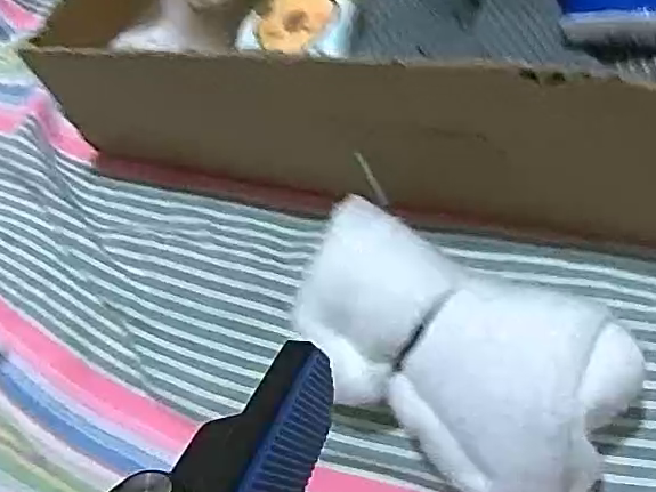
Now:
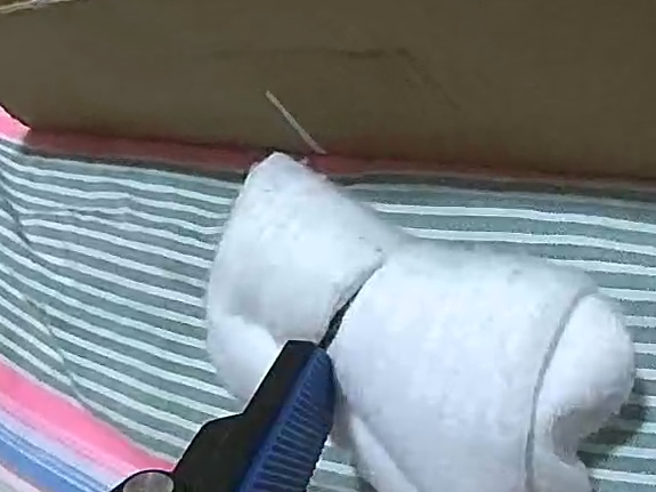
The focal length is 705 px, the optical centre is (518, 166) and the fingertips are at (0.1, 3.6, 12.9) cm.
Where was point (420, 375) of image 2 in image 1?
[486, 375]
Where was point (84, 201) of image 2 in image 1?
[163, 222]
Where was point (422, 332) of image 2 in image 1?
[488, 344]
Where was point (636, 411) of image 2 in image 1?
[638, 412]
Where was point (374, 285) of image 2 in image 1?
[450, 308]
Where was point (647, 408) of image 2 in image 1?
[646, 410]
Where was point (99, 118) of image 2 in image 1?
[176, 152]
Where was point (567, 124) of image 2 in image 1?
[593, 199]
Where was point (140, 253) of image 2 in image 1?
[224, 270]
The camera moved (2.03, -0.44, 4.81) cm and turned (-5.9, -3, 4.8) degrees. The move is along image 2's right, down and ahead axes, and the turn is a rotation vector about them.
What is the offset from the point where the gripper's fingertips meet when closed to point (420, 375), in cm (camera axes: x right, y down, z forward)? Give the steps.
Match in image 1: (486, 375)
Lens distortion: small
Corrected for the turn = (486, 375) rotated by (5.9, 3, -4.8) degrees = (537, 298)
Parallax in x = 537 - 420 = 117 px
Pixels from centre = 537 - 518 = 19 px
Depth = (focal length * move right - pixels from centre * move ahead) / parallax = (705 * 2.03 - 19 * 4.81) / 117 = (1431.15 - 91.39) / 117 = 1339.76 / 117 = 11.5 cm
Right of the camera = (x - centre x) * depth / focal length = (420 - 518) * 11.5 / 705 = -1.6 cm
Down from the camera = (y - centre y) * depth / focal length = (375 - 166) * 11.5 / 705 = 3.4 cm
From the fingertips = (right, down, depth) - fingertips = (-1.6, 3.4, 11.5) - (0.1, 3.6, 12.9) = (-1.7, -0.2, -1.4) cm
Between the fingers? yes
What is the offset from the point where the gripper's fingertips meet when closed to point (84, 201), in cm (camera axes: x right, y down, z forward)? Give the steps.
Match in image 1: (163, 222)
Lens distortion: too large to triangulate
Estimated depth ≈ 18.9 cm
Right of the camera ≈ -13.5 cm
Down from the camera ≈ 1.1 cm
From the fingertips = (right, down, depth) - fingertips = (-13.5, 1.1, 18.9) - (0.1, 3.6, 12.9) = (-13.6, -2.5, 6.0) cm
Between the fingers? no
